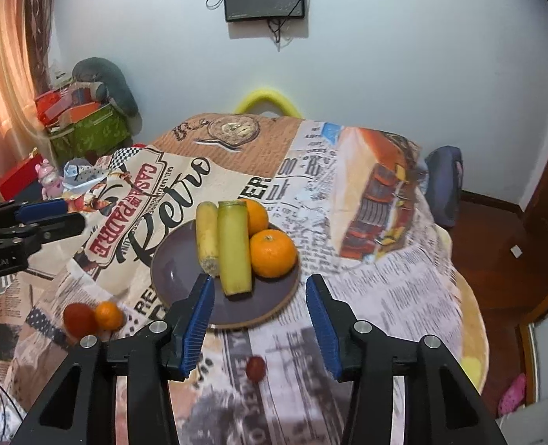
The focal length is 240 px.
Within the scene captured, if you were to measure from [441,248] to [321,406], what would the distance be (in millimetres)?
330

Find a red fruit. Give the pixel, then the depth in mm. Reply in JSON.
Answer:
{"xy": [79, 318], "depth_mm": 208}

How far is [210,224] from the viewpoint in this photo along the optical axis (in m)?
0.320

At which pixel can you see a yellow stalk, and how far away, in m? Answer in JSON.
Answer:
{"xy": [207, 237], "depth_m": 0.306}

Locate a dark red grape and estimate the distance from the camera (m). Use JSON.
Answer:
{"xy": [256, 368], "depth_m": 0.210}

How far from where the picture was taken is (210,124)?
0.573 metres

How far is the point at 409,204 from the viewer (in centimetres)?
41.1

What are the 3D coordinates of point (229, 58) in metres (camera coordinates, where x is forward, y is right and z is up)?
(1.090, -0.226, 0.893)

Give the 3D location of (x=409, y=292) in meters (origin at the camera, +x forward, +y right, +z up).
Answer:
(0.281, 0.184, -0.093)

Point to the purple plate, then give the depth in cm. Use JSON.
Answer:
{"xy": [171, 272], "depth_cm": 29.7}

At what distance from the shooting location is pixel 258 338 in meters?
0.246

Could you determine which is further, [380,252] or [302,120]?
[302,120]

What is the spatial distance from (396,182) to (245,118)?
421mm

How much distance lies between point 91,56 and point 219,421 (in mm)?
2064

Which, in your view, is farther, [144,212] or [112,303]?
[144,212]

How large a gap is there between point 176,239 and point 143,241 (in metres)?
0.067

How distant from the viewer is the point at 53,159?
112.8cm

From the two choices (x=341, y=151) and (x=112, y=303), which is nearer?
(x=112, y=303)

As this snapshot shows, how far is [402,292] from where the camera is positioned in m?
0.281

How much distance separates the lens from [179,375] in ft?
0.195

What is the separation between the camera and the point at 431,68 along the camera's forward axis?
0.892 metres

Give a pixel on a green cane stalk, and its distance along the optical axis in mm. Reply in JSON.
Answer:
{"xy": [234, 249], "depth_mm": 274}

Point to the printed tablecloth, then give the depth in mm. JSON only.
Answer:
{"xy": [383, 276], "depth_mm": 303}
